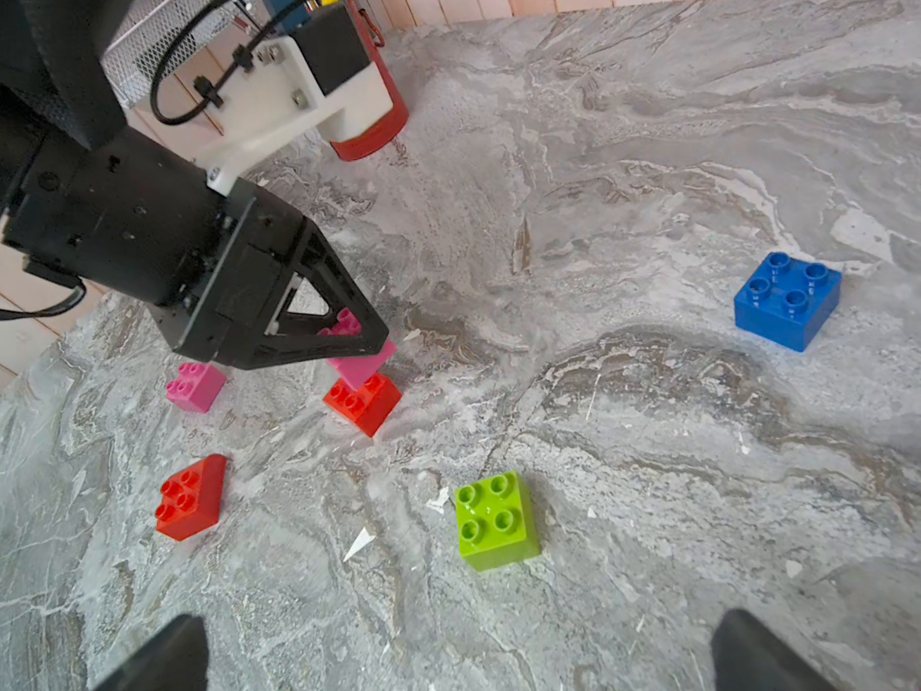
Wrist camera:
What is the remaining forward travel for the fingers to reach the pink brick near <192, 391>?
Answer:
28.9 cm.
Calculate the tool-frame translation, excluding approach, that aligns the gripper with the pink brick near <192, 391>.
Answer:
Left 21.5 cm / down 12.8 cm.
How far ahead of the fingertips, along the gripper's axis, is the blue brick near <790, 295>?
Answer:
16.0 cm.
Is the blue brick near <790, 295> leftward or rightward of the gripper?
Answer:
Right.
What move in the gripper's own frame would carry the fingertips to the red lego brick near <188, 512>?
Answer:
Left 17.6 cm / down 14.8 cm / forward 18.8 cm.
